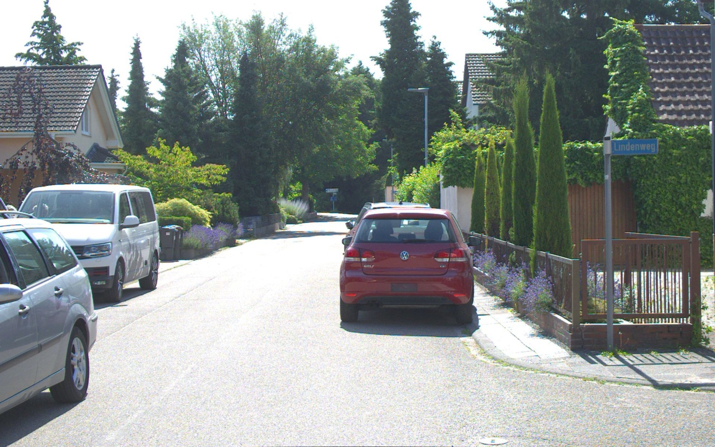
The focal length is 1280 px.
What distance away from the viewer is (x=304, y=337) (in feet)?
48.7

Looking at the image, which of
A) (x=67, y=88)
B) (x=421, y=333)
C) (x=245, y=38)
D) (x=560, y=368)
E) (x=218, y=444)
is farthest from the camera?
(x=245, y=38)

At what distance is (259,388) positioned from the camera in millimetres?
10759

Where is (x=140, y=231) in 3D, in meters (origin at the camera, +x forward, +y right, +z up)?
(21.49, -3.62, -0.22)

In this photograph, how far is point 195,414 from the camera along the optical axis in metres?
9.46

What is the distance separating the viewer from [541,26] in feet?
171

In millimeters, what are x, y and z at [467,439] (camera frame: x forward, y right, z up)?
(8503, 748, -1458)

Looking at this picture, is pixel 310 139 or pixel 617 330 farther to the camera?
pixel 310 139

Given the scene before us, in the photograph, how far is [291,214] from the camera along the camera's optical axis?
75.9m

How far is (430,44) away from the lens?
67.8 metres

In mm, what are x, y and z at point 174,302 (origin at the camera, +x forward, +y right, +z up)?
(20503, -2896, -1335)

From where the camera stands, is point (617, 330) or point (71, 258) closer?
point (71, 258)

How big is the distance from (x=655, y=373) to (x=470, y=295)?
4542mm

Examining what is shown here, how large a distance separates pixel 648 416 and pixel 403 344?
5.15 meters

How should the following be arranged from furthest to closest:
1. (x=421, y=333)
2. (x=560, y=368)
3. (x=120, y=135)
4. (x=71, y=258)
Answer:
(x=120, y=135)
(x=421, y=333)
(x=560, y=368)
(x=71, y=258)

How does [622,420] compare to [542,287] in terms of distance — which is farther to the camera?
[542,287]

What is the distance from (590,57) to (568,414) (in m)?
43.3

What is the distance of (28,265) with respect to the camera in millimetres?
9386

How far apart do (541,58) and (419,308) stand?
124 ft

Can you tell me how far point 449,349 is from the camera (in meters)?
13.8

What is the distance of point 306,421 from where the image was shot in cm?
906

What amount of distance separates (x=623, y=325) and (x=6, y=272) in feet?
21.0

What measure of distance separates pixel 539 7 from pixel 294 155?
14868 millimetres
